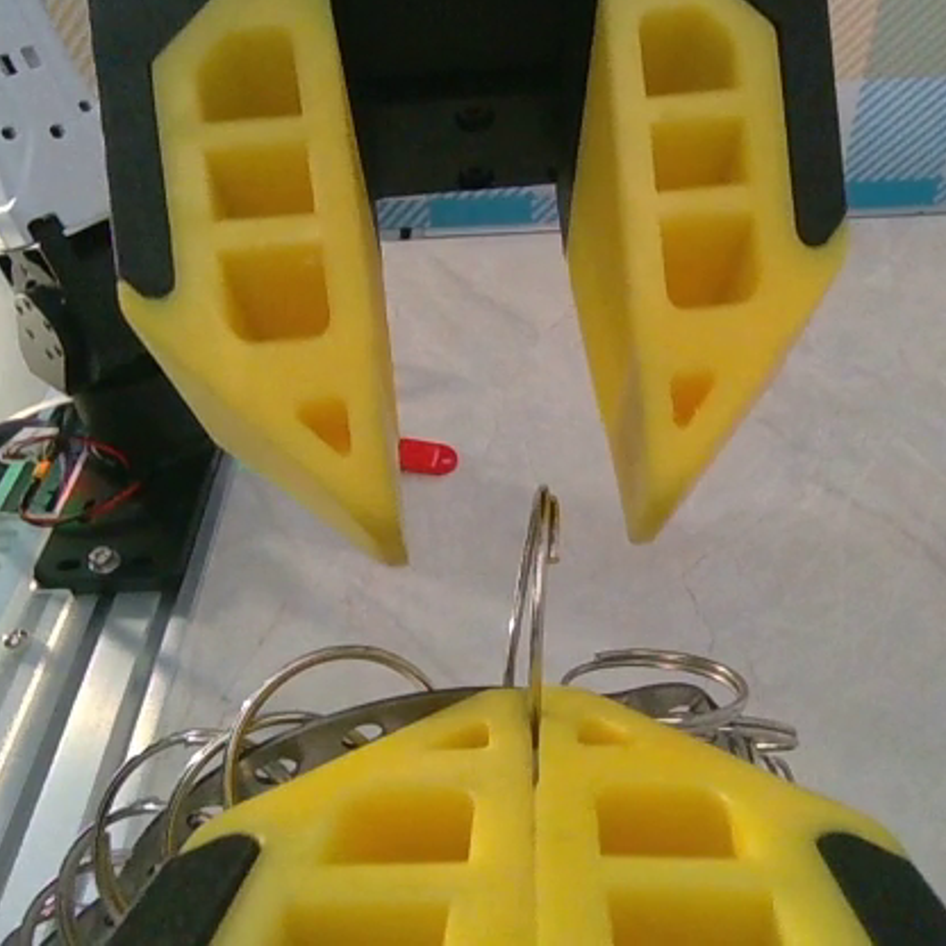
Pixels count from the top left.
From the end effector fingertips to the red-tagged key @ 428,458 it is 0.39 m.
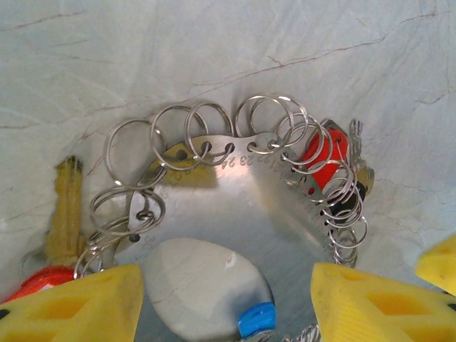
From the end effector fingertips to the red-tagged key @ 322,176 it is 0.08 m.
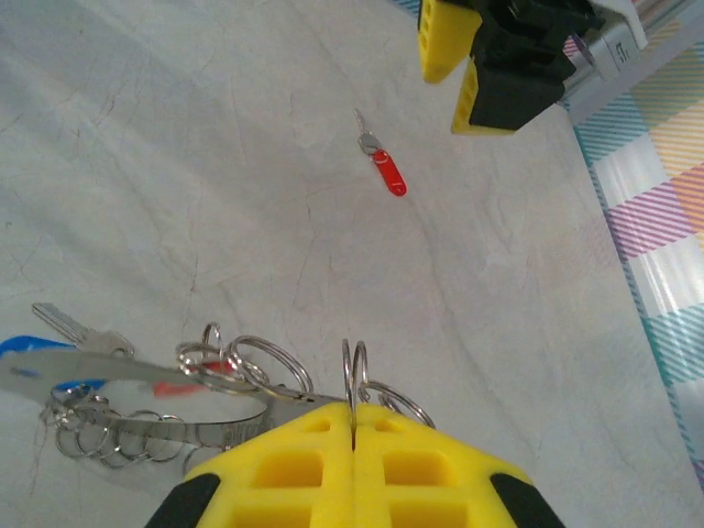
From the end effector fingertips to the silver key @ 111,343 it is 0.18 m.
